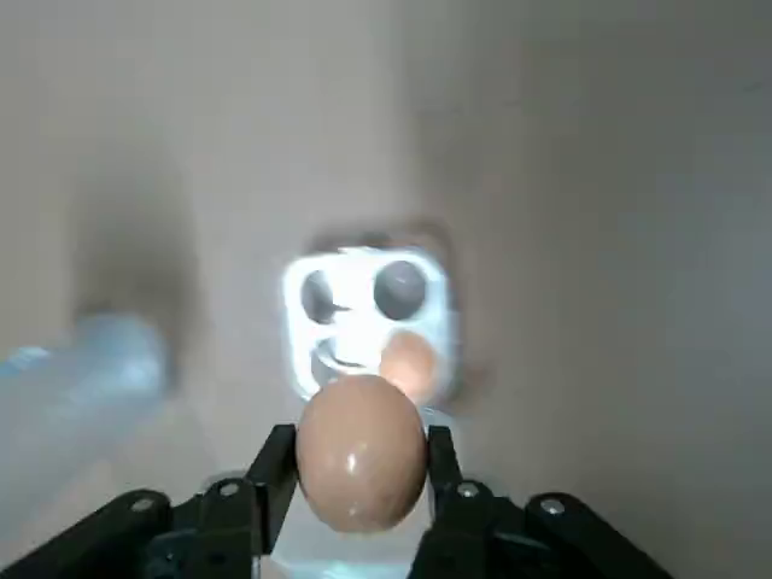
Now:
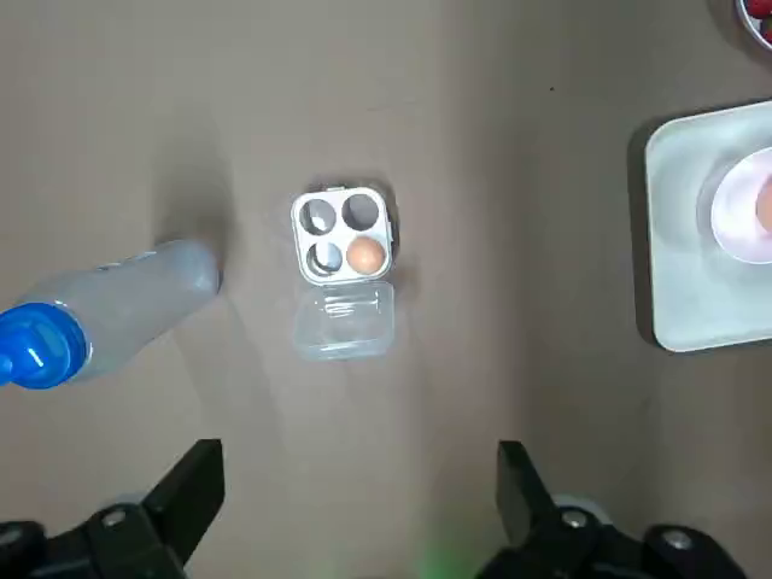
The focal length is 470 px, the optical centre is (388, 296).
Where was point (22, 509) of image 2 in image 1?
out of view
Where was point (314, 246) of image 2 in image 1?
[326, 342]
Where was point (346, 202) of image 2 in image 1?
[379, 274]
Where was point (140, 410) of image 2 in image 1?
hidden
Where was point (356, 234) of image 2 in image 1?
[393, 328]
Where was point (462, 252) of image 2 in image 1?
[567, 359]
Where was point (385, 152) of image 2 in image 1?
[448, 189]
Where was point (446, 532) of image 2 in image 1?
out of view
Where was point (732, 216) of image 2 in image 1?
out of view
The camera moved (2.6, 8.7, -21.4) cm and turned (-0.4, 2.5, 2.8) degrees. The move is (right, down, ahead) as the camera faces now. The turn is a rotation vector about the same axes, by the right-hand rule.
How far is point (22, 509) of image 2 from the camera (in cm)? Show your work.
Same point in image 1: out of view, so can't triangulate
Estimated depth: about 64.9 cm
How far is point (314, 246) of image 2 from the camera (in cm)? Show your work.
Same point in image 1: (326, 342)
Lens distortion: small
Corrected for the turn = (326, 342) rotated by (0.4, -2.5, -2.8) degrees = (307, 342)
Shift in y = 342 - 246 = 96 px
Pixels from centre = 342 - 296 = 46 px
Depth = (focal length * move down - pixels from centre * move ahead) / shift = (470 * 8.7 - 46 * (-21.4)) / 96 = (4089 - (-984.4)) / 96 = 5073.4 / 96 = 52.8 cm
